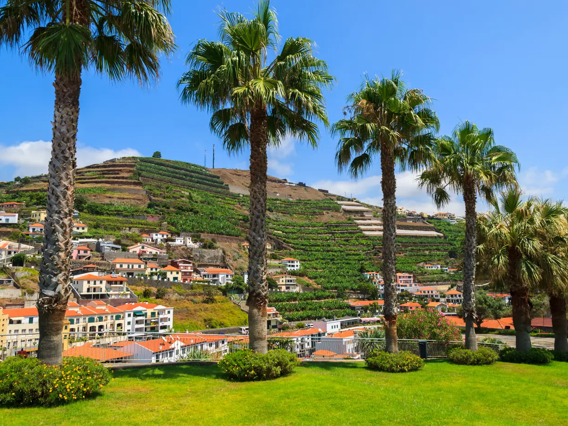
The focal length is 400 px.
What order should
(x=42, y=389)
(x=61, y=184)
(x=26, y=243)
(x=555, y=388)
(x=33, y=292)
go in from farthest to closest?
(x=26, y=243) > (x=33, y=292) > (x=555, y=388) > (x=61, y=184) > (x=42, y=389)

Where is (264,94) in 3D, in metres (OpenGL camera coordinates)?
(-0.39, 2.46, -8.40)

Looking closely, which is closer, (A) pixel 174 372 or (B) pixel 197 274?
(A) pixel 174 372

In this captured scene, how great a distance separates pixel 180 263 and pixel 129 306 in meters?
27.3

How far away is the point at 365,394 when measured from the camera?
6731 mm

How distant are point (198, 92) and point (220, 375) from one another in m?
6.12

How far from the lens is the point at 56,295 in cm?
639

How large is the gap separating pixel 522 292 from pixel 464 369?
4547mm

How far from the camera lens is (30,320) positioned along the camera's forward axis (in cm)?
3475

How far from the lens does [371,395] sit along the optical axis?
662cm

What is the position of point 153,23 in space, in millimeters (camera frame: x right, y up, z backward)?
(-2426, 3527, -7515)

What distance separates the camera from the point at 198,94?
911 cm

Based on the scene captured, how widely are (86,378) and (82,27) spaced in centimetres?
575

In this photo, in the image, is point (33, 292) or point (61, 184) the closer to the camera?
point (61, 184)

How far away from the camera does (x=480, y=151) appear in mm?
13300

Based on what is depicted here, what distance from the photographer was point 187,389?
7.08 m

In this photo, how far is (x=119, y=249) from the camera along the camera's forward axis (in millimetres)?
71037

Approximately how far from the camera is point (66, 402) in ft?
19.1

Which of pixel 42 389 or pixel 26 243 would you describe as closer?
pixel 42 389

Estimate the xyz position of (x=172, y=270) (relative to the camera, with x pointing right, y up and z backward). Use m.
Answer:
(-18.41, -9.54, -66.58)

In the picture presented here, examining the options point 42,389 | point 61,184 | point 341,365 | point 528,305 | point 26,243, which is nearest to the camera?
point 42,389

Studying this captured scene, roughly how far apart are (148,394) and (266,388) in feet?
6.52

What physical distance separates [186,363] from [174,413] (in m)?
4.40
